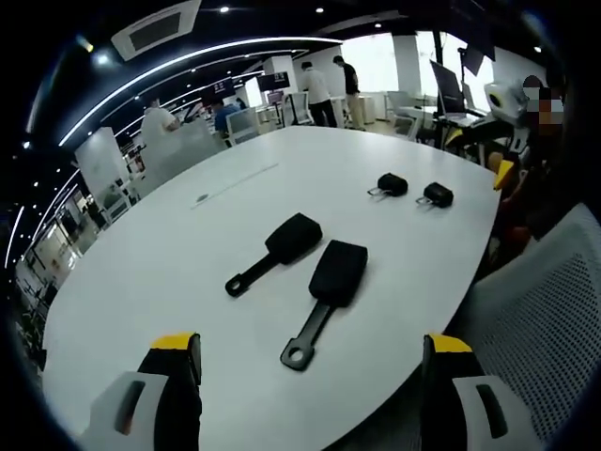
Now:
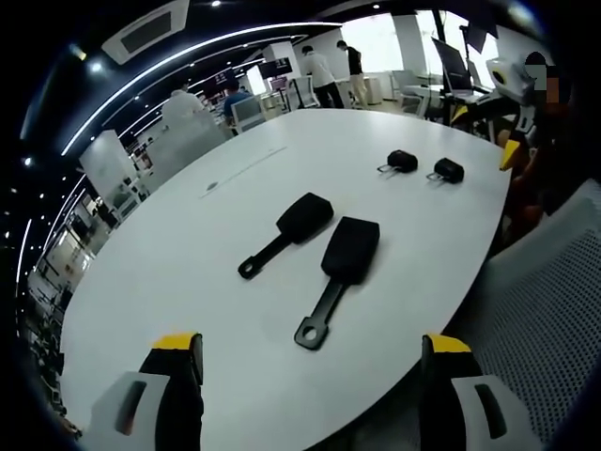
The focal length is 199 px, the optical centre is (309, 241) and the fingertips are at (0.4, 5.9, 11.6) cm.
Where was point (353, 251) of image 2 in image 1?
[341, 274]
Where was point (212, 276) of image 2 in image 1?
[199, 291]
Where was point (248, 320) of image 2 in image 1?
[234, 338]
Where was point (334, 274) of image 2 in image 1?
[322, 297]
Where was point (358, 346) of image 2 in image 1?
[344, 368]
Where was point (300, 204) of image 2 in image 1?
[289, 224]
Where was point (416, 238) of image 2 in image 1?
[404, 262]
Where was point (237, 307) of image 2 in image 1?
[223, 324]
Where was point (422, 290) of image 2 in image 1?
[408, 314]
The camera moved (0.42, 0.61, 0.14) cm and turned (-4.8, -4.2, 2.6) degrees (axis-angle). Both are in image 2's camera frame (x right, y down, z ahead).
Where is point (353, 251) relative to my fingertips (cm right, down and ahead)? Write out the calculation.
Same point in image 1: (341, 274)
Lens distortion: small
With the camera's turn undone = (341, 274) rotated by (4.8, 4.2, -2.6) degrees = (357, 256)
Parallax in y = 256 - 251 = 5 px, too small to triangulate
Estimated depth ≈ 20.8 cm
Right of the camera = (x - centre x) × depth / focal length = (353 - 309) × 20.8 / 199 = 4.6 cm
Down from the camera = (y - centre y) × depth / focal length = (251 - 241) × 20.8 / 199 = 1.0 cm
Offset = (right, down, depth) - fingertips = (4.6, 1.0, 20.8) - (0.4, 5.9, 11.6) = (4.2, -4.9, 9.2) cm
Is that point where the fingertips would close? no
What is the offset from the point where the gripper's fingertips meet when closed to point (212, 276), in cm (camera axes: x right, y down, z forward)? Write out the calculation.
Same point in image 1: (199, 291)
Lens distortion: too large to triangulate
Estimated depth ≈ 27.6 cm
Right of the camera ≈ -14.9 cm
Down from the camera ≈ 5.4 cm
Offset = (right, down, depth) - fingertips = (-14.9, 5.4, 27.6) - (0.4, 5.9, 11.6) = (-15.3, -0.5, 16.0) cm
Is that point where the fingertips would close? no
